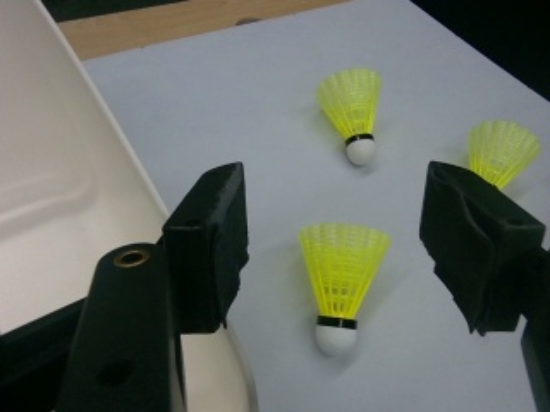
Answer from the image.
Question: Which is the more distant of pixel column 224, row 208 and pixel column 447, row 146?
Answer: Pixel column 447, row 146

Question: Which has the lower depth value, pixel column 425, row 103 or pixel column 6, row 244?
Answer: Pixel column 6, row 244

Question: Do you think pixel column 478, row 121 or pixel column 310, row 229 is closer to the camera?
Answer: Pixel column 310, row 229

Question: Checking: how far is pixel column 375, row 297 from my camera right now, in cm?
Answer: 27.4 cm

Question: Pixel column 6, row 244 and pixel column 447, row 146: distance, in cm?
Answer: 38.8 cm

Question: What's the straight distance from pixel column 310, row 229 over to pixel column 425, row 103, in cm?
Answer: 26.4 cm

